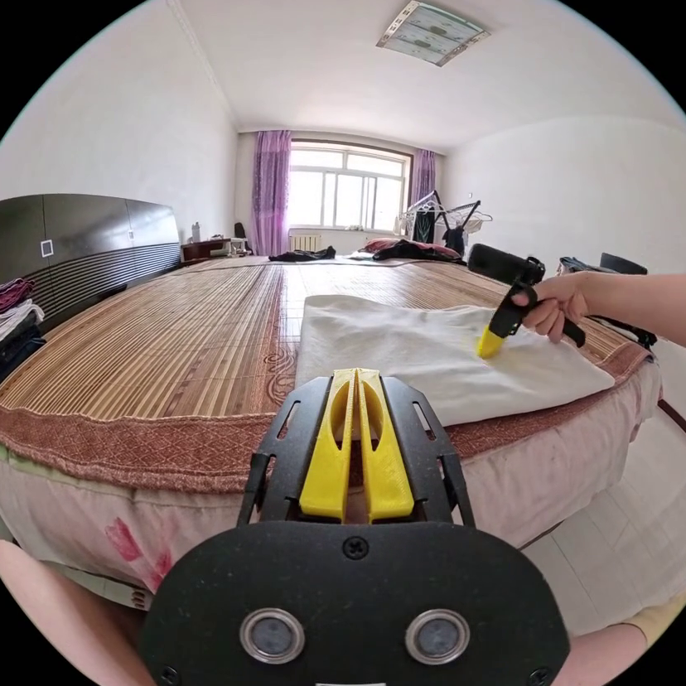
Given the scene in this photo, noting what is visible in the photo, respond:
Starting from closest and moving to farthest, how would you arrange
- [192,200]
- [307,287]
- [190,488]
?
[190,488]
[307,287]
[192,200]

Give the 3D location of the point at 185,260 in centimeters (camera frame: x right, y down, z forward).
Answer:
(-213.0, -116.2, 269.4)

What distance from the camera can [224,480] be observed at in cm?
16.1

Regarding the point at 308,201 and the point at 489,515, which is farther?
the point at 308,201

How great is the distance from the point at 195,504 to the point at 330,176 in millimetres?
6412

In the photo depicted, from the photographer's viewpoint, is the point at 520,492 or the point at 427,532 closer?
the point at 427,532

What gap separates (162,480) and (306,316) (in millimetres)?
360

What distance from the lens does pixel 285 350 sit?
1.289 ft

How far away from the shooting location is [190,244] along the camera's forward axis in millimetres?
2689

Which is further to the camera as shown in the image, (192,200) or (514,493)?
(192,200)

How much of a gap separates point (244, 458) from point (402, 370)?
0.205 metres

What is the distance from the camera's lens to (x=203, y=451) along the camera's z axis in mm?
185

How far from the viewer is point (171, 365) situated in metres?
0.335

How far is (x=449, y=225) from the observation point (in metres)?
3.756

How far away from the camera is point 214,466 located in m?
0.172

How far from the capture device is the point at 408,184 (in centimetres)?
503.7

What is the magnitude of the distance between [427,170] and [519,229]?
10.701 feet

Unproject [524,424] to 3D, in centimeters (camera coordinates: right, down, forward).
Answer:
(22.9, 9.7, 22.8)

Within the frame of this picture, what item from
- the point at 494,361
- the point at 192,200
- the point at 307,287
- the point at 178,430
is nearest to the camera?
the point at 178,430

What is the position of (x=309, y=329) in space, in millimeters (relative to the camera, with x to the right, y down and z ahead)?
(-58, -24, 404)

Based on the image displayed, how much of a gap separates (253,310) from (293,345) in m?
0.279

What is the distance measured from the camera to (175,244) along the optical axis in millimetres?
2410

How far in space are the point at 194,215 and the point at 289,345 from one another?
3966mm
